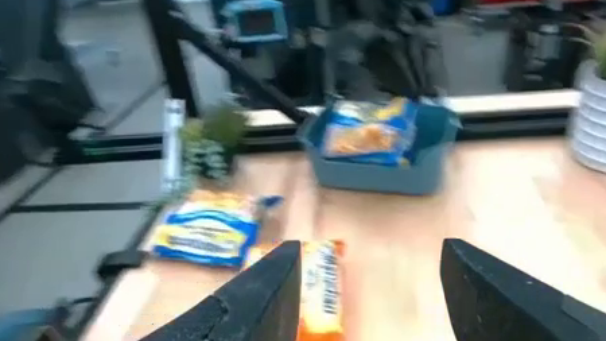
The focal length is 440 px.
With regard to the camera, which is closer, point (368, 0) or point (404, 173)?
point (368, 0)

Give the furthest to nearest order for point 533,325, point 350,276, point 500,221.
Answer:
point 500,221 > point 350,276 > point 533,325

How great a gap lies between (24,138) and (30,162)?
152 mm

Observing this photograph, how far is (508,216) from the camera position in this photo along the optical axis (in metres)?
0.512

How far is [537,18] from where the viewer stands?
2.640 m

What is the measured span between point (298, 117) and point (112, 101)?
123.28 inches

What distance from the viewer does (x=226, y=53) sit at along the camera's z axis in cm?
66.5

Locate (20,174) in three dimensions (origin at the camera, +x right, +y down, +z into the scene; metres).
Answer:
(-1.673, 0.026, 2.675)

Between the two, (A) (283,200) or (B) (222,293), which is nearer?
(B) (222,293)

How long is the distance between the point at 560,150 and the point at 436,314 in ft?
1.235

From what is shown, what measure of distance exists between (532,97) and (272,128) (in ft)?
1.561

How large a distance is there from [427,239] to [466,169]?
0.555 ft

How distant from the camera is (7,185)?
256.7 cm

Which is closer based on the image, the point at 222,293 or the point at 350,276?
the point at 222,293

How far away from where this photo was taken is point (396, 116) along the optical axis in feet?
1.892

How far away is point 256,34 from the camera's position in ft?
8.401

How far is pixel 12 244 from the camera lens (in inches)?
79.97

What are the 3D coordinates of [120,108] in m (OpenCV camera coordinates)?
(-1.336, -0.453, 3.296)

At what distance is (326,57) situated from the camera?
18.49 inches

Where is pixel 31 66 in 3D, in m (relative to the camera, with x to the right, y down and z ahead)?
(-0.437, -0.167, 0.730)

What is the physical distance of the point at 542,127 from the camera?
0.661 meters

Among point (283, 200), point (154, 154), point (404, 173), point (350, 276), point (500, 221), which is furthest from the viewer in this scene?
point (154, 154)

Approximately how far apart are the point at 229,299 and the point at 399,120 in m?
0.527
